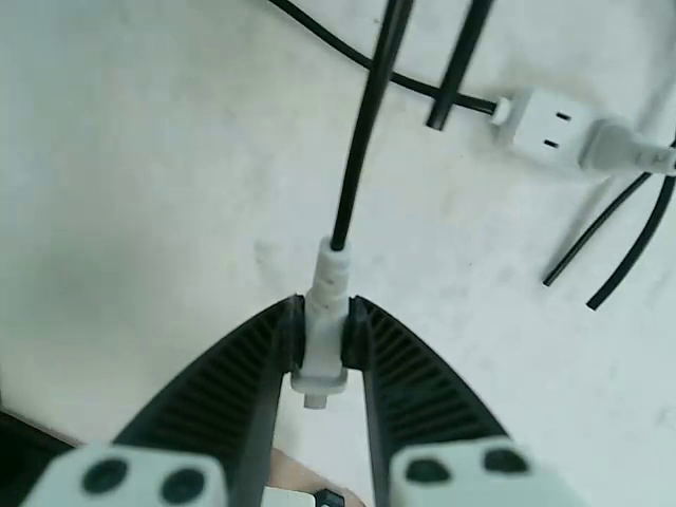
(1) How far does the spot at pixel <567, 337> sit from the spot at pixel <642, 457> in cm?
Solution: 9.7
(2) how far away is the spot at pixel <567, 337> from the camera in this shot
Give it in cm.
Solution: 25.5
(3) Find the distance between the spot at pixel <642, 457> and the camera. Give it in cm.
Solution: 27.9
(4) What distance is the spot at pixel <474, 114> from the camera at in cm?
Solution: 22.0
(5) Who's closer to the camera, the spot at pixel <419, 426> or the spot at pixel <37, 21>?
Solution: spot at pixel <419, 426>
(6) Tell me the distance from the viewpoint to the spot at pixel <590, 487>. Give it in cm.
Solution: 28.5
